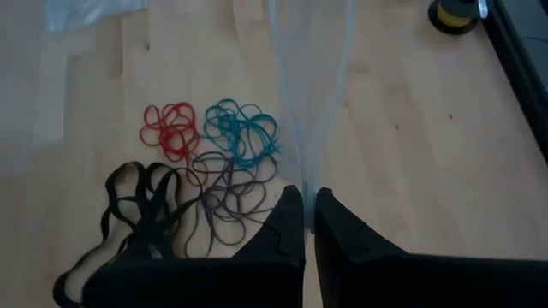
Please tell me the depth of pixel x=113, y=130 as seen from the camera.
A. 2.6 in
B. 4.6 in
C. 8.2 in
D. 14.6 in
D. 14.6 in
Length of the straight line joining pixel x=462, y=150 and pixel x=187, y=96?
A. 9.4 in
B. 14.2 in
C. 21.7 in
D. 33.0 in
B. 14.2 in
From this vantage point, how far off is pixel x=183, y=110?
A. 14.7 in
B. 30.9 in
A. 14.7 in
